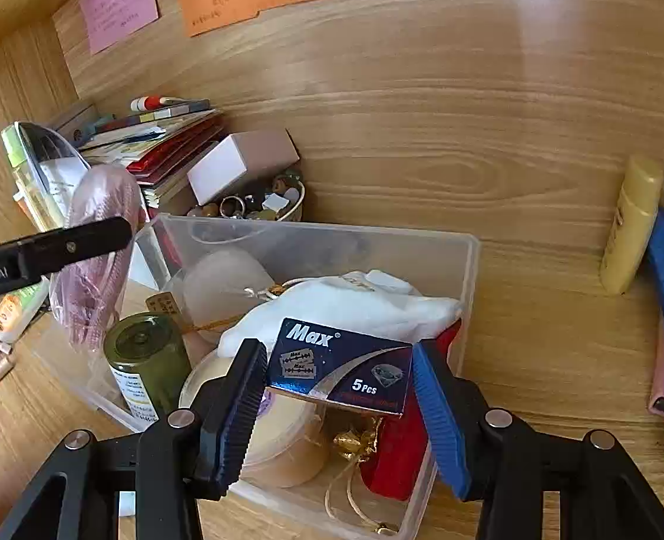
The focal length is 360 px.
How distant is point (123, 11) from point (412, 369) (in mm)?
442

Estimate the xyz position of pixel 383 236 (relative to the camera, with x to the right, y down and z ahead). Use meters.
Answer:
(0.030, -0.019, 0.212)

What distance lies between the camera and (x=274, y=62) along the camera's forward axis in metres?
0.273

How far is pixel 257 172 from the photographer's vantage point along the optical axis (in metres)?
0.282

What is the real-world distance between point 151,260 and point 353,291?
0.250 metres

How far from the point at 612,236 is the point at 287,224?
0.236 m

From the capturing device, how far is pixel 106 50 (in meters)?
0.324

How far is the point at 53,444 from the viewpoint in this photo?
21.1 centimetres

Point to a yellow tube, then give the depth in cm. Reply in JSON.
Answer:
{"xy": [631, 221], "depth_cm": 17.7}

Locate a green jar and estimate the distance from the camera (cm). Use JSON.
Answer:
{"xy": [142, 356], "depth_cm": 14.4}

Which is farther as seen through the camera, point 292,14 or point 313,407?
point 292,14

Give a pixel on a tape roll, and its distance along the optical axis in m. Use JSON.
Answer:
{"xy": [284, 433], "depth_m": 0.135}

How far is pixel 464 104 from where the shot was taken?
23.4cm

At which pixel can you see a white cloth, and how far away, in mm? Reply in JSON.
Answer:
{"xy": [342, 304], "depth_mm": 151}

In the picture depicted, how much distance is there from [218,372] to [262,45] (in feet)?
0.853

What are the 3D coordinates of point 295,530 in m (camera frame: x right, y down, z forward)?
(-0.020, 0.137, 0.156)

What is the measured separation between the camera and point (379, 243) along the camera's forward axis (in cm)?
21.6

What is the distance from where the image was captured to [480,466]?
65mm

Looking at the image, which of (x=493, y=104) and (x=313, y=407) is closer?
(x=313, y=407)

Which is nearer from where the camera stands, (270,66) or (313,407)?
(313,407)

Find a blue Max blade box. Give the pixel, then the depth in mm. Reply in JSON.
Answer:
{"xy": [342, 365], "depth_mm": 117}

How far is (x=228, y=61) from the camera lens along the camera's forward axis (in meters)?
0.287

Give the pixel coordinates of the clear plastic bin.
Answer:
[455,280]
